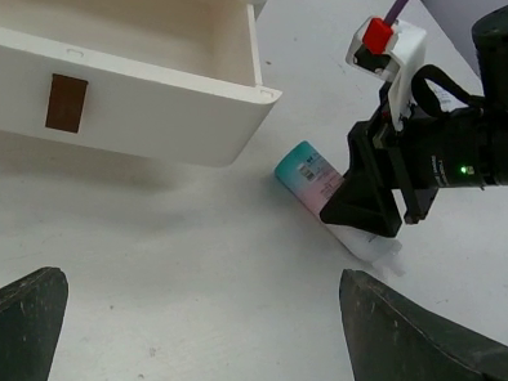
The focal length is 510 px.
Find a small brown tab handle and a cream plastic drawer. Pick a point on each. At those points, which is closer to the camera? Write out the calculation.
Small brown tab handle: pixel (68, 90), depth: about 29.6 cm
Cream plastic drawer: pixel (157, 39), depth: about 40.8 cm
Depths: 29.6 < 40.8
Closer to the camera: small brown tab handle
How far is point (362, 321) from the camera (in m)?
0.128
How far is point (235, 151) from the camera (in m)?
0.367
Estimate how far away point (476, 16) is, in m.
0.831
